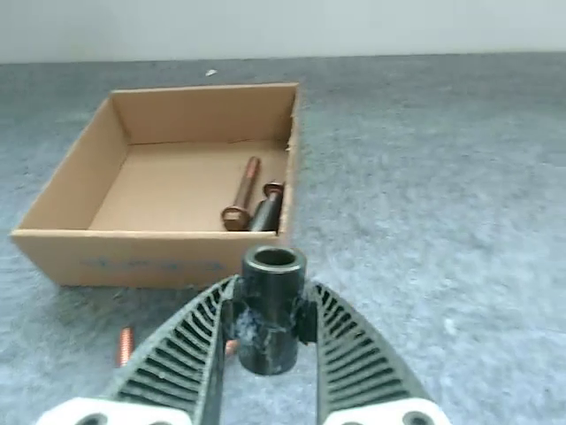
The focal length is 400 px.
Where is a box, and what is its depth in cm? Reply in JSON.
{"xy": [126, 212], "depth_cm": 30.4}
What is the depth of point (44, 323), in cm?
24.8
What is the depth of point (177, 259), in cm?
23.2
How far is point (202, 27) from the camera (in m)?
0.435
